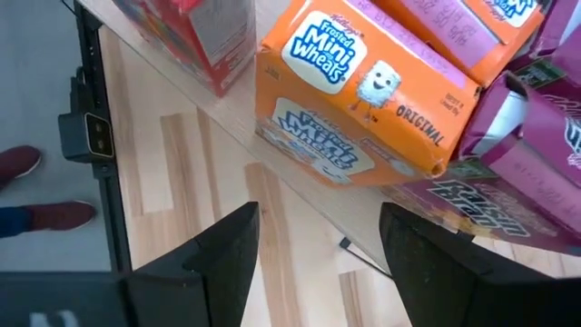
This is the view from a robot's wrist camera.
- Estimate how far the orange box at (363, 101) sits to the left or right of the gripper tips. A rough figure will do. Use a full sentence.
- Seen from the wrist camera, the orange box is offset from the fingertips by 1cm to the right.
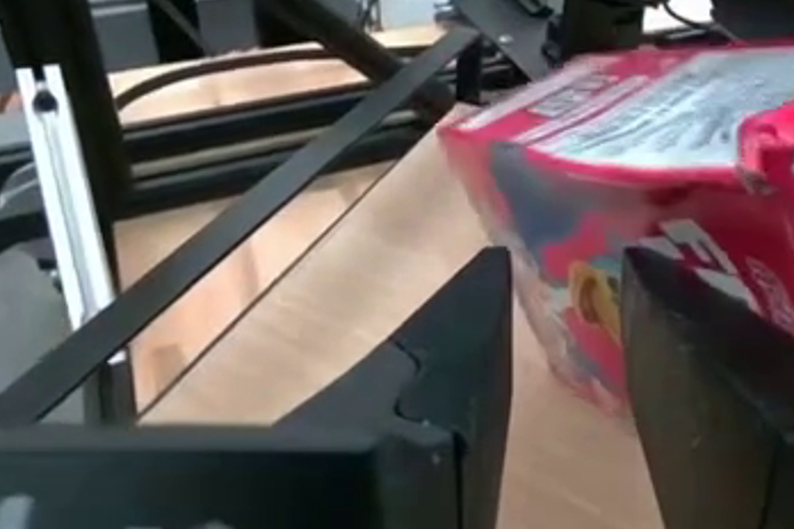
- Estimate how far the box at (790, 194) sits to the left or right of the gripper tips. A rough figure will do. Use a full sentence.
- Seen from the wrist camera, the box at (790, 194) is offset from the fingertips by 2cm to the right.
